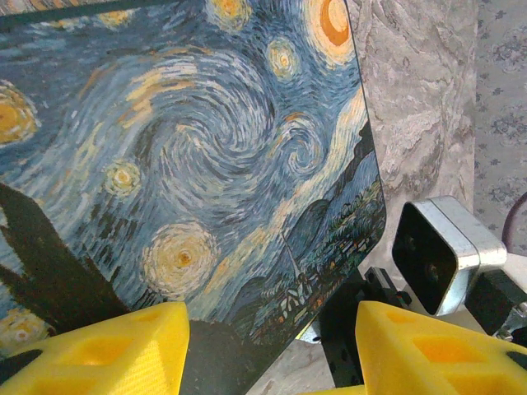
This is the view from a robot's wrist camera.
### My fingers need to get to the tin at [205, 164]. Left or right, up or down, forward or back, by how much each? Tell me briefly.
Looks like 1.9 centimetres left, 3.9 centimetres up and 2.0 centimetres forward.

